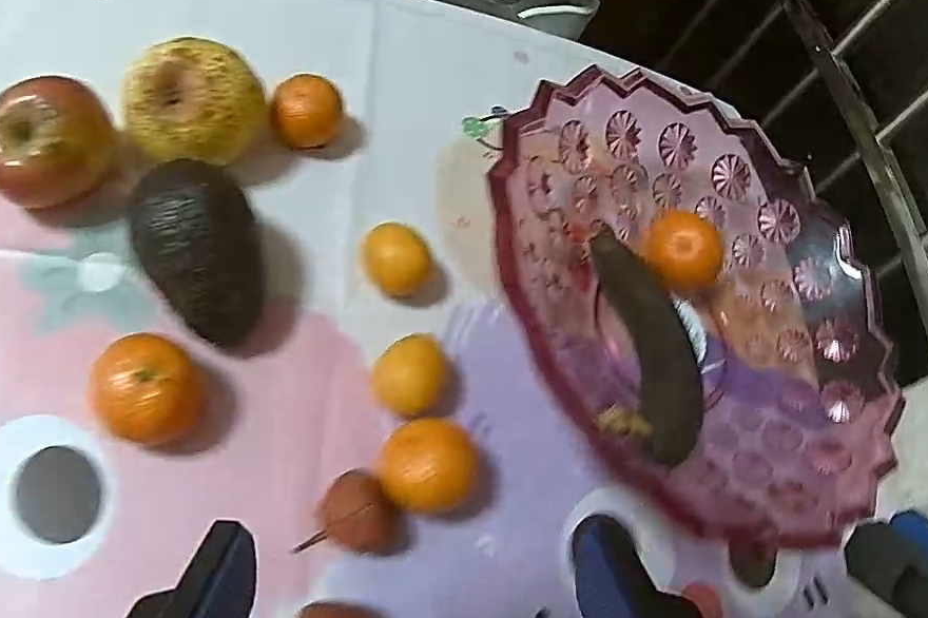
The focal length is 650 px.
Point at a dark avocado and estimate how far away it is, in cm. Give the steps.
Location: (191, 216)
Endpoints: (153, 282), (255, 220)
Apparent span = sqrt((255 - 153)**2 + (282 - 220)**2) = 119 px
Real span ~ 4.8 cm
Distance = focal length * real span / apparent span = 650 * 4.8 / 119 = 26.2 cm
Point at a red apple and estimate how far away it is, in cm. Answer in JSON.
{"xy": [44, 135], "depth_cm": 23.6}
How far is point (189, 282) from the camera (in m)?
0.244
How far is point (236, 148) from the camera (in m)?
0.290
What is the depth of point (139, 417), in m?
0.227
